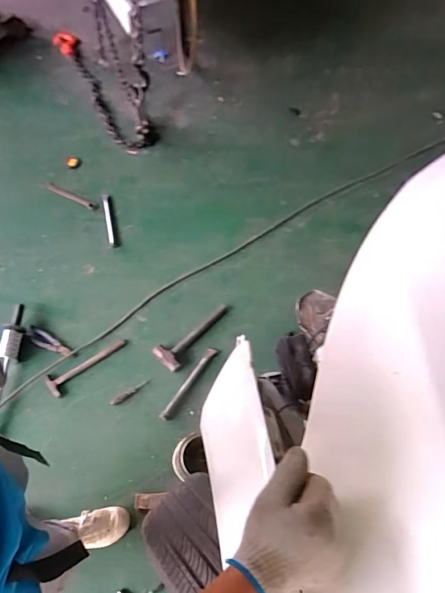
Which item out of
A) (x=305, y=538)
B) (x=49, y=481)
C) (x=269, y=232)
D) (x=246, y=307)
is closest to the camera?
(x=305, y=538)

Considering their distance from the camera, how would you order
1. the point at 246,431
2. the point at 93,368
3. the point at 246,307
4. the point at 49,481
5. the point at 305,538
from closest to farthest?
the point at 305,538 < the point at 246,431 < the point at 49,481 < the point at 93,368 < the point at 246,307

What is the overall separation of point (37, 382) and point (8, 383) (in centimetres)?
9.9

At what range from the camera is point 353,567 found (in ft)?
1.262

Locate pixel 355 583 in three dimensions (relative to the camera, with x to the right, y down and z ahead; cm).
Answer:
(13.2, 28.5, 37.6)

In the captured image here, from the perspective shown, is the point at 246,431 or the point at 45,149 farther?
the point at 45,149

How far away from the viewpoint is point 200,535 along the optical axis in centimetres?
70.9

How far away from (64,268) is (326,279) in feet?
3.358

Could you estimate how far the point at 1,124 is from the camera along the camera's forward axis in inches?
76.15

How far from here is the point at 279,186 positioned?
1995mm

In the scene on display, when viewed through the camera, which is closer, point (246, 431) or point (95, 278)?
point (246, 431)

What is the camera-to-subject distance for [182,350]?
149.2 centimetres

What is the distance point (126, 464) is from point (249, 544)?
1.067 metres

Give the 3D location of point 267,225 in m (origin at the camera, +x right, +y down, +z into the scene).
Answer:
(0.174, -0.267, 1.872)

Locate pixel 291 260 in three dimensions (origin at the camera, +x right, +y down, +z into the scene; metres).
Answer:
(0.268, -0.119, 1.781)

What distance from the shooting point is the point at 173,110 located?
213.3cm

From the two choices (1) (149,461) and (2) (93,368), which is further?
(2) (93,368)

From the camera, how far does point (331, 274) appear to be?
1.726 metres

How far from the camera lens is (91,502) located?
121.7cm

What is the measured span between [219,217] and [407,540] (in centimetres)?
159.5

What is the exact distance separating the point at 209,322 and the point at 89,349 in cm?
46.3

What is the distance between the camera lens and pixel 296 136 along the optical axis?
2.155 meters

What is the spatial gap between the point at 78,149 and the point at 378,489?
75.58 inches
